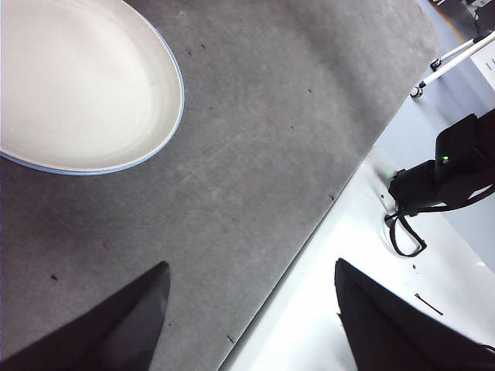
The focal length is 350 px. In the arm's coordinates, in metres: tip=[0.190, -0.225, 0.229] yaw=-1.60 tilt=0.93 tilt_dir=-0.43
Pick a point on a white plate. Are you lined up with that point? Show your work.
White plate: at (78, 85)
Spot straight below the gripper: (137, 326)
Offset right in the image ~ -0.087 m
Offset up in the image ~ 0.199 m
Image right, in the arm's axes = (cos(yaw), sin(yaw)) = (cos(-1.60), sin(-1.60)) = (-0.029, -1.000)
Image up, in the arm's axes = (-sin(yaw), cos(yaw)) = (1.000, -0.029)
Move = offset right * image right + offset up * image up = -0.087 * (-0.029, -1.000) + 0.199 * (1.000, -0.029) = (0.202, 0.081) m
New position = tip + move = (0.190, -0.225) + (0.202, 0.081) = (0.392, -0.144) m
Length of the move = sqrt(0.202**2 + 0.081**2) = 0.218 m
Lined up (within 0.02 m)? 0.218 >= 0.02, so no
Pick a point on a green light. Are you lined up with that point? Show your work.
Green light: at (445, 158)
Spot straight below the gripper: (137, 326)
Offset right in the image ~ 0.331 m
Offset up in the image ~ 0.202 m
Image right, in the arm's axes = (cos(yaw), sin(yaw)) = (cos(-1.60), sin(-1.60)) = (-0.029, -1.000)
Image up, in the arm's axes = (-sin(yaw), cos(yaw)) = (1.000, -0.029)
Move = offset right * image right + offset up * image up = 0.331 * (-0.029, -1.000) + 0.202 * (1.000, -0.029) = (0.192, -0.337) m
New position = tip + move = (0.190, -0.225) + (0.192, -0.337) = (0.382, -0.562) m
Length of the move = sqrt(0.192**2 + (-0.337)**2) = 0.388 m
Lined up (within 0.02 m)? 0.388 >= 0.02, so no
